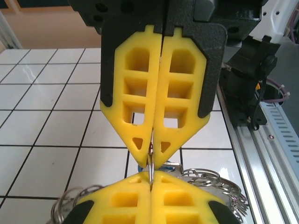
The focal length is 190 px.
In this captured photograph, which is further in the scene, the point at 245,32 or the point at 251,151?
the point at 251,151

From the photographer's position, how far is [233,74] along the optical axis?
394 millimetres

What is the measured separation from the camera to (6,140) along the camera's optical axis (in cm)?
38.9

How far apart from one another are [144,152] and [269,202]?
0.981 feet

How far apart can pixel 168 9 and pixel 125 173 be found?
0.298 metres

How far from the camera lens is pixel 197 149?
35.5 centimetres

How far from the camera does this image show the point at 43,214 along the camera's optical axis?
288 mm

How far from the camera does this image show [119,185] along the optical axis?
76 mm

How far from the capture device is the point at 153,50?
0.265 ft

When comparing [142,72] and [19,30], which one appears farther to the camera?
[19,30]

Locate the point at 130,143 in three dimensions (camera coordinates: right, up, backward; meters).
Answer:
(-0.009, -0.015, -0.090)

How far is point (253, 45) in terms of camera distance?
331mm

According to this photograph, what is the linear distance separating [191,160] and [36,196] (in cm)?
27.4

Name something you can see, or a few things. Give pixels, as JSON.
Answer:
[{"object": "round grey metal keyring", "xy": [150, 164]}]

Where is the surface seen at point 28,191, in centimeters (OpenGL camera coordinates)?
(-20.7, -13.5, -31.4)

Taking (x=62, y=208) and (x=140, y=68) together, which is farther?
(x=62, y=208)

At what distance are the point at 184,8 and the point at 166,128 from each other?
5.3cm

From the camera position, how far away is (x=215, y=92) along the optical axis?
0.084 metres
